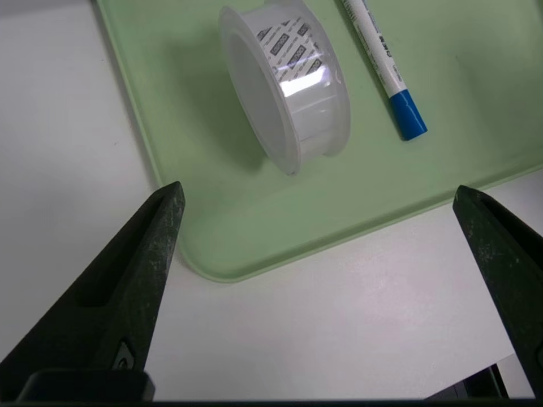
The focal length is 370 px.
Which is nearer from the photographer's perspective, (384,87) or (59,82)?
(59,82)

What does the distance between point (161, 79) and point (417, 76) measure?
20.9 centimetres

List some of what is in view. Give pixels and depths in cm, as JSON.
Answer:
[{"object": "blue-capped marker pen", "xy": [381, 63], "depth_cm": 28.6}]

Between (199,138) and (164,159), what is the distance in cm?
2.9

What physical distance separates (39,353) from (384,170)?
0.268 meters

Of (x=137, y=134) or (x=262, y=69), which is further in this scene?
(x=137, y=134)

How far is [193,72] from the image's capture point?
0.909 feet

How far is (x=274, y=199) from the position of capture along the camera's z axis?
0.908 feet

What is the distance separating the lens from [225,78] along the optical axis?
28.0cm

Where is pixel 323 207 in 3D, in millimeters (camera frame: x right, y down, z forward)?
(41, 3, 282)

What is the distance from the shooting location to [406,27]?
30.9cm

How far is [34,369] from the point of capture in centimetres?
6.3

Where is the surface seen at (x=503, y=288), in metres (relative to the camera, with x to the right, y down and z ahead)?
(0.062, 0.023, 0.093)

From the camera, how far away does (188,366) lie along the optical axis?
257 mm

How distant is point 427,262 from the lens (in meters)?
0.292

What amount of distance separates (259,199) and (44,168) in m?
0.149

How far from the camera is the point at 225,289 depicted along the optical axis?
0.267 m

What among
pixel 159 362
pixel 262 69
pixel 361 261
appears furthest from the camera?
pixel 361 261
